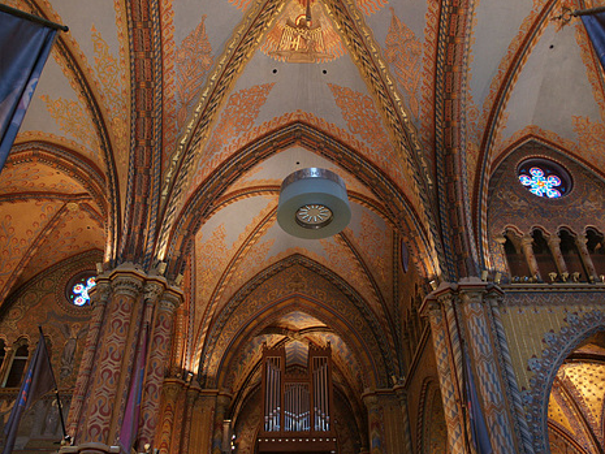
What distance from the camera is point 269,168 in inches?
499

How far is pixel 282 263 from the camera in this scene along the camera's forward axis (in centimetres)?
1535

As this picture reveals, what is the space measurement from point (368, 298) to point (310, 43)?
23.3ft

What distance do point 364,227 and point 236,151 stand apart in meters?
4.26

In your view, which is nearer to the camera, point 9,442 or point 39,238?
point 9,442

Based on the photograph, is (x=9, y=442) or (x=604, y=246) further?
(x=604, y=246)

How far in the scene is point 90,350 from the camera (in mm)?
8291

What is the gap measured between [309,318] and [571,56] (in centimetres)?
1016

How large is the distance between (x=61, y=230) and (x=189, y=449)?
6143mm

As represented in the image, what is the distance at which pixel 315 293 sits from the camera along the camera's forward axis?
15.4 meters

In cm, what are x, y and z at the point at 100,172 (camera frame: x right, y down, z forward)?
(-381, -104, 1079)

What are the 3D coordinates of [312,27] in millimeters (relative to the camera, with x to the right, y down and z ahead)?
(195, -3720, 10524)

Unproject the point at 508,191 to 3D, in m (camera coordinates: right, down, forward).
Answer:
(4.15, -0.71, 11.42)

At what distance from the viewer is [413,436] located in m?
12.7

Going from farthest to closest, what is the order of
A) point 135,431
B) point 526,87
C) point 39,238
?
1. point 39,238
2. point 526,87
3. point 135,431

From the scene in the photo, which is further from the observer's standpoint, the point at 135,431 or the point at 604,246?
the point at 604,246

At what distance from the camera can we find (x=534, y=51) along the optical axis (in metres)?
10.8

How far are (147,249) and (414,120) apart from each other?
5387 millimetres

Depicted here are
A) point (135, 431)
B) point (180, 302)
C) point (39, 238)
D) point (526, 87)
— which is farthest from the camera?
point (39, 238)

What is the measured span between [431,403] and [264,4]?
28.1ft

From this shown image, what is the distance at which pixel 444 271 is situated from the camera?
9734 mm

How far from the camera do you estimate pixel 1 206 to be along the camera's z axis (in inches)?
519

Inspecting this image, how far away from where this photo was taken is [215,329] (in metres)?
14.6
